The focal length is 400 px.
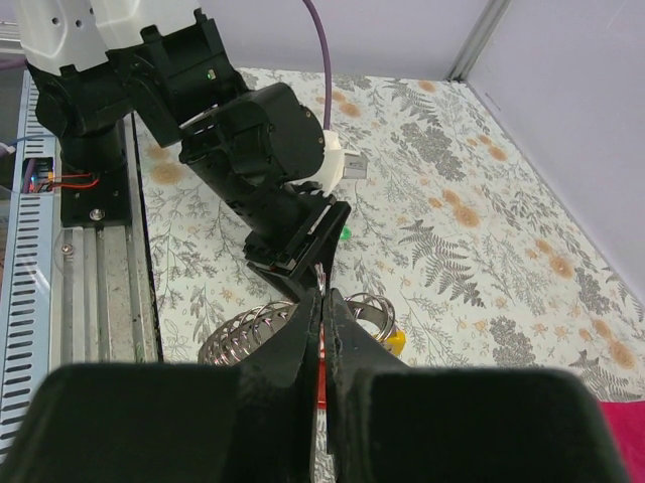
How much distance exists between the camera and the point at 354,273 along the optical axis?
1.647 ft

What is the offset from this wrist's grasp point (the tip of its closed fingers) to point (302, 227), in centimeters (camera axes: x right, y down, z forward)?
(-2.1, -3.5, 21.8)

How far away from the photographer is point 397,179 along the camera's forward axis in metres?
0.633

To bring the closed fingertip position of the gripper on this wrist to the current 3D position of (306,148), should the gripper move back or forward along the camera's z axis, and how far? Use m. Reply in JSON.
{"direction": "forward", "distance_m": 0.140}

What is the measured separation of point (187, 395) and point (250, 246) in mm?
374

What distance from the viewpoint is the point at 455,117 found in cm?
80.0

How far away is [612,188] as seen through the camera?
26.36 inches

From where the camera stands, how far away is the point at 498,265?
58.5 cm

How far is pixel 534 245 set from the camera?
0.636m

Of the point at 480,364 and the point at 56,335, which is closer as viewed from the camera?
the point at 56,335

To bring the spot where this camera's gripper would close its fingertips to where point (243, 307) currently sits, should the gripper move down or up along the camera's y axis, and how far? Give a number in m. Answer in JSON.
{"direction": "down", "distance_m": 0.049}

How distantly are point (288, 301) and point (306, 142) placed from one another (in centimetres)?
21.3

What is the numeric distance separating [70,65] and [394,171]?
45.2 cm

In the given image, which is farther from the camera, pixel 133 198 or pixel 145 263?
pixel 133 198

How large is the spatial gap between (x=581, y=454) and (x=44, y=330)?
1.453ft

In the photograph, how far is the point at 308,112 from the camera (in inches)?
11.31

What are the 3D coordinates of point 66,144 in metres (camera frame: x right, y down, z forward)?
(-0.289, -0.113, 0.434)

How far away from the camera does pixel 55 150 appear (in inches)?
19.04

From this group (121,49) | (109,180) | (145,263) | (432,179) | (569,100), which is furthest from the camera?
(569,100)

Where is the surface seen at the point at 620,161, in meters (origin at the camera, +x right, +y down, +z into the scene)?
(0.494, -0.142, 0.654)

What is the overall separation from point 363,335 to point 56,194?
483mm

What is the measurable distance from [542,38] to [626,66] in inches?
7.05

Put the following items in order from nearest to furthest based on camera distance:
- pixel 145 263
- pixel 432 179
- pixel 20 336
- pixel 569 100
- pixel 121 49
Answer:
pixel 121 49, pixel 20 336, pixel 145 263, pixel 432 179, pixel 569 100

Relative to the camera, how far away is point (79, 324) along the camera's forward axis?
0.376 m

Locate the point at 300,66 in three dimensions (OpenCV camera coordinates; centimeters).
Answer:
(-5.2, -36.9, 80.7)

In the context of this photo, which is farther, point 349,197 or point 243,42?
point 243,42

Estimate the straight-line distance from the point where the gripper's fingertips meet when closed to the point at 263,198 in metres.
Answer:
0.211
